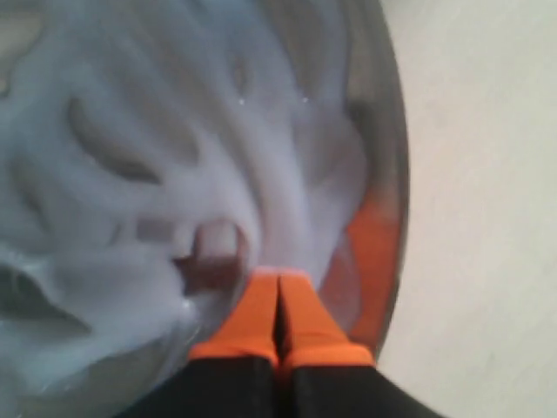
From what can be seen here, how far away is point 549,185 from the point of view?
0.510ft

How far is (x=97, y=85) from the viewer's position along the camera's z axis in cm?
9.6

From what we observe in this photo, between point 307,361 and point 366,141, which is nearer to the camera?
point 307,361

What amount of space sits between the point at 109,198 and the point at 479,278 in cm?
12.6

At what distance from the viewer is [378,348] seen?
0.462 ft

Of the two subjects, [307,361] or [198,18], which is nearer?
[307,361]

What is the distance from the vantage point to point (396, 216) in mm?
132

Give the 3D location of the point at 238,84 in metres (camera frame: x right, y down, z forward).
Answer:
(-0.010, -0.026, 0.107)

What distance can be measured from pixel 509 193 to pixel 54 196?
14.0cm

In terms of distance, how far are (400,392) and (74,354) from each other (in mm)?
82

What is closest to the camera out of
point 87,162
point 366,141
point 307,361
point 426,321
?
point 307,361

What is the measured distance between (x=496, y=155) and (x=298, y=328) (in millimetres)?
96

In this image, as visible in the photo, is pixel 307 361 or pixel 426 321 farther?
pixel 426 321

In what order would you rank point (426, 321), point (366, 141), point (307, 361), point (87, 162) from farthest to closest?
point (426, 321) → point (366, 141) → point (87, 162) → point (307, 361)

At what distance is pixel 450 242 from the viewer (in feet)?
0.475

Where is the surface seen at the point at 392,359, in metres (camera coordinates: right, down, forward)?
(0.040, 0.058, 0.148)

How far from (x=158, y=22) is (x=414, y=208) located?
3.59 inches

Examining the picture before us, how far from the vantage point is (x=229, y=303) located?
0.120 meters

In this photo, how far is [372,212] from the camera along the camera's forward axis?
128 mm

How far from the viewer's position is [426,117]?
0.129m

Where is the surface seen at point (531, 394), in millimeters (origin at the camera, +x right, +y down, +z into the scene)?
(107, 86, 181)

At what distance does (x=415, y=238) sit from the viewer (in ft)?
0.455

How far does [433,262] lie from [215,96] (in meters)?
0.091
